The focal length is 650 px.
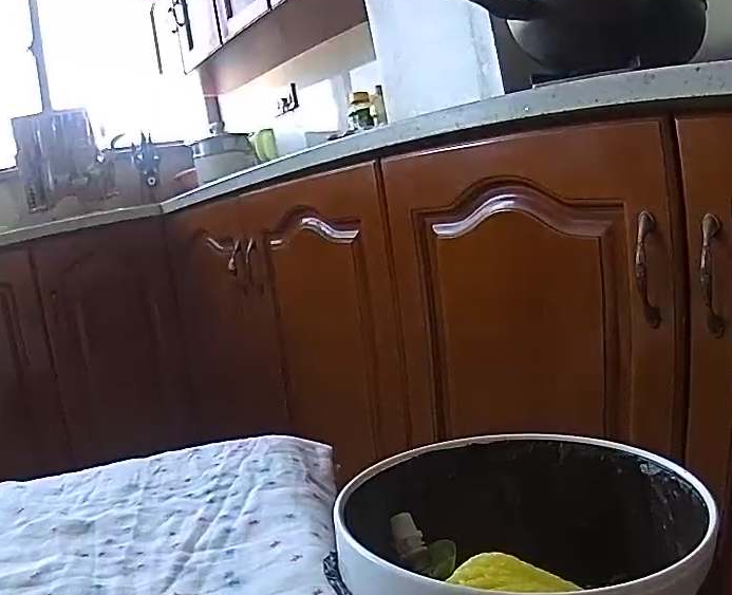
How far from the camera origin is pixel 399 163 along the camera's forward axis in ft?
2.95

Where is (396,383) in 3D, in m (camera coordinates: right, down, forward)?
(0.047, 0.130, 0.996)

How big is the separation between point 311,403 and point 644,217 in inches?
30.97

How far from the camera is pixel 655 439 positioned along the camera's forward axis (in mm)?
635

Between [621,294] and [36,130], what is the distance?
1.80m

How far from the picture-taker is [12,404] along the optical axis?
4.711 ft

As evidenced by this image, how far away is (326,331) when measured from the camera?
1129mm

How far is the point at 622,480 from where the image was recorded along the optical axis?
0.36 metres

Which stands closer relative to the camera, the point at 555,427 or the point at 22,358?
the point at 555,427

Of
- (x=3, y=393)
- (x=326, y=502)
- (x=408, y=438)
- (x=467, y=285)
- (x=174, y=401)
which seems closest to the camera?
(x=326, y=502)

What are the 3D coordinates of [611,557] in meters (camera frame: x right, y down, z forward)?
(0.155, 0.146, 0.354)

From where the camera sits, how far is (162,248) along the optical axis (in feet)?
5.50

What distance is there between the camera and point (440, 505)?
38.4 cm

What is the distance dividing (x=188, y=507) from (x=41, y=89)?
7.218 feet

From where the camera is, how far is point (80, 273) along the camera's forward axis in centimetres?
155.1

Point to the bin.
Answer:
[524,553]

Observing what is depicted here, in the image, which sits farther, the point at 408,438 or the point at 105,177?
the point at 105,177

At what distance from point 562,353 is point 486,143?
0.850ft
